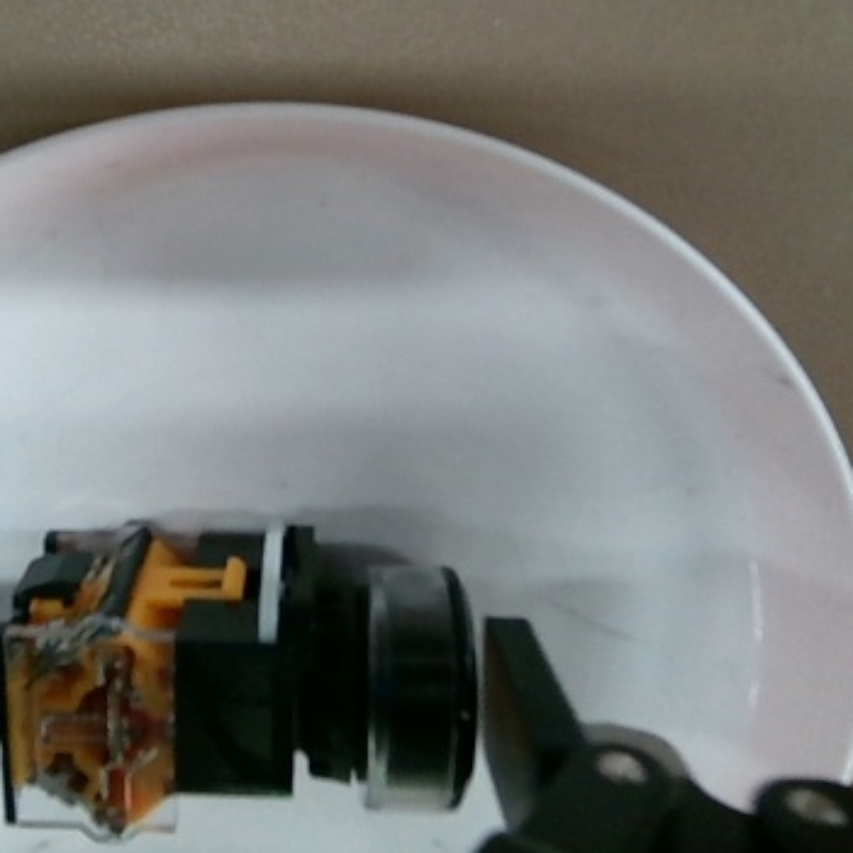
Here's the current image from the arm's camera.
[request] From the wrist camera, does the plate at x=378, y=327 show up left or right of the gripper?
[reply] Pretty sure it's right.
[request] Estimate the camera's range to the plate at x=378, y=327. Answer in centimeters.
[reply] Around 14.6 cm.
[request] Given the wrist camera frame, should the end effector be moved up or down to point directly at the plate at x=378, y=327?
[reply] Up, in the camera frame.
